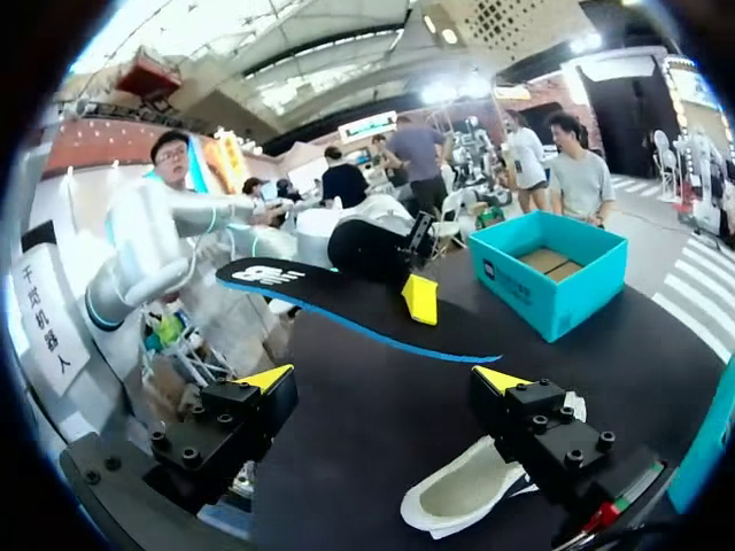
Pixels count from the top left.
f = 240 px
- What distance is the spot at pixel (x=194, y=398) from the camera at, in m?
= 1.225
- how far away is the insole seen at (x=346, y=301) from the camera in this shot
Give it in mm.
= 171
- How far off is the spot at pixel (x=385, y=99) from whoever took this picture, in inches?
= 196.6
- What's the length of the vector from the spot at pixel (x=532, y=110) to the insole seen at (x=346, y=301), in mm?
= 6144
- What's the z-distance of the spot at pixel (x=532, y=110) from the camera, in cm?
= 360.1
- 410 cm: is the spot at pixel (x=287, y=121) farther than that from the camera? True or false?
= true
